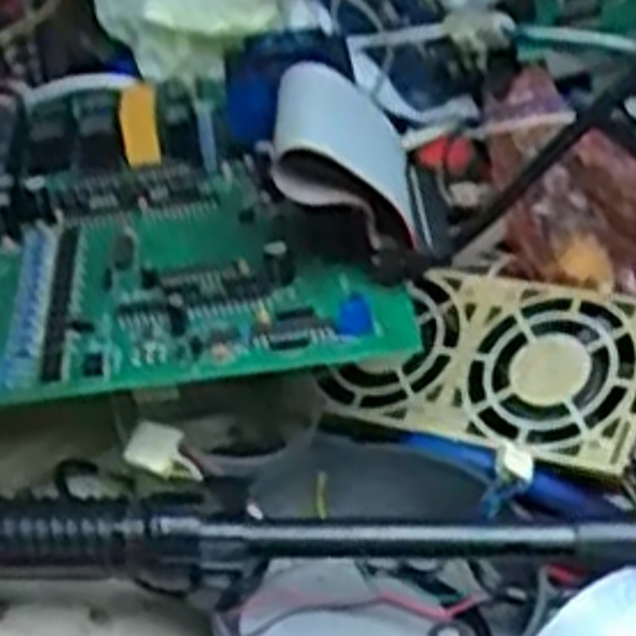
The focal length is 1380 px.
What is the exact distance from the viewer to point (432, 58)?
1.999 feet

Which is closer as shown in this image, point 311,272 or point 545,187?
point 311,272

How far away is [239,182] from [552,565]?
0.610ft

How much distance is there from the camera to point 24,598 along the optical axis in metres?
0.47

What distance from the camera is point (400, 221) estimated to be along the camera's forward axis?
44.0cm

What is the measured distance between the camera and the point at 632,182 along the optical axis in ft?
1.62

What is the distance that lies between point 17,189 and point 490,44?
7.29 inches

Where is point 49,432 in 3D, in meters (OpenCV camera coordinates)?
(-0.101, 0.043, 0.512)

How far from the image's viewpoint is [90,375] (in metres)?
0.42

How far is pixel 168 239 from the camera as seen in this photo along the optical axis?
490 millimetres

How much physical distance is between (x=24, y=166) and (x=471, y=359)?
0.594 feet

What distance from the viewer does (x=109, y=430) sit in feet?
1.69

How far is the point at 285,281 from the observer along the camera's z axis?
456mm

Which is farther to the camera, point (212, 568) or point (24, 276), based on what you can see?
point (24, 276)

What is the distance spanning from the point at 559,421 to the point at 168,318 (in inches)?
5.43

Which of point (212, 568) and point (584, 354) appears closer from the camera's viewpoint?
point (212, 568)

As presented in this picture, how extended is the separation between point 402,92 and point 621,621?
28.4 cm

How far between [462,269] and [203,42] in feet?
0.57

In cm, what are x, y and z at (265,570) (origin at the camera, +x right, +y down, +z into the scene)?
(-1.7, 8.4, 45.4)

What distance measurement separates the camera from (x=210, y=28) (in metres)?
0.62

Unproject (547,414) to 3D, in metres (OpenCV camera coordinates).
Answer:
(0.078, 0.033, 0.478)
